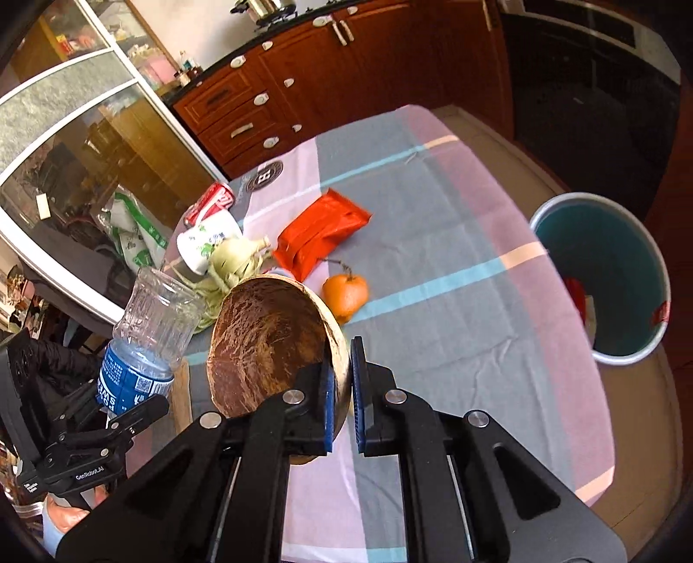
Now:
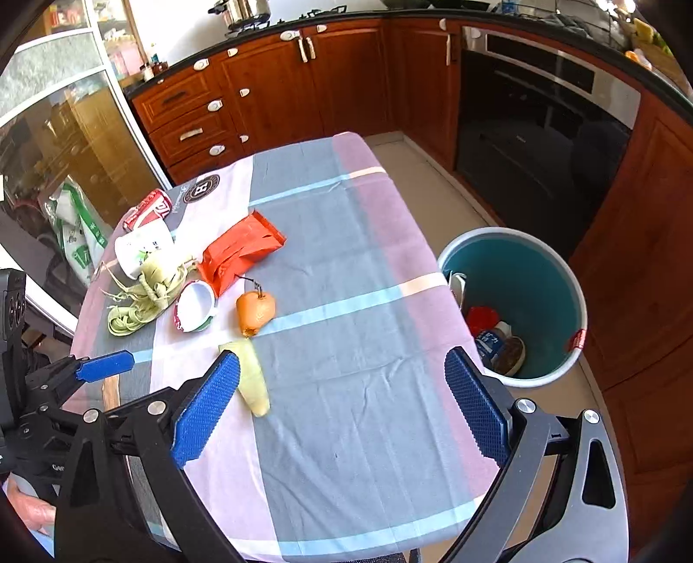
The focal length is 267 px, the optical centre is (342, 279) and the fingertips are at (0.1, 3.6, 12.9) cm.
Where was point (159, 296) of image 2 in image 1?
[231, 288]
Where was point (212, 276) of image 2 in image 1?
[290, 262]
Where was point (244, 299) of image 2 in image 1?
[332, 283]
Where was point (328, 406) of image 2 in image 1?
[433, 397]
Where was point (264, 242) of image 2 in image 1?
[347, 221]
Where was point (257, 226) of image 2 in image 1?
[335, 205]
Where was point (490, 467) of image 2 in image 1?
[600, 454]
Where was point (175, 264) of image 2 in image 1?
[247, 254]
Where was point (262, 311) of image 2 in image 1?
[354, 295]
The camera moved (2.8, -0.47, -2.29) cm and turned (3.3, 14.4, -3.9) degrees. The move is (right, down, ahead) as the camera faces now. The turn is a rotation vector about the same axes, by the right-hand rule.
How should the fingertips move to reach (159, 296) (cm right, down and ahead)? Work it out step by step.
In image 1: (231, 288)
Lens distortion: too large to triangulate
Depth ≈ 24.2 cm
Right of the camera ≈ -20.1 cm
Down from the camera ≈ 1.9 cm
Offset = (right, down, depth) - fingertips = (-20.1, 1.9, 24.2) - (0.1, 3.6, 12.9) = (-20.2, -1.7, 11.3) cm
Between the fingers? no
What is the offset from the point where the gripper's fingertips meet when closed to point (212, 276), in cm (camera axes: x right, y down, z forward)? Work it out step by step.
In image 1: (290, 262)
Lens distortion: small
With the camera's turn undone = (290, 262) rotated by (-3.3, -14.4, 3.9) degrees = (216, 270)
Parallax in y = 270 - 276 = -6 px, too small to triangulate
Depth ≈ 27.1 cm
Right of the camera ≈ -14.5 cm
Down from the camera ≈ -0.4 cm
Offset = (right, down, depth) - fingertips = (-14.5, -0.4, 27.1) - (0.1, 3.6, 12.9) = (-14.6, -4.0, 14.2) cm
Between the fingers? no
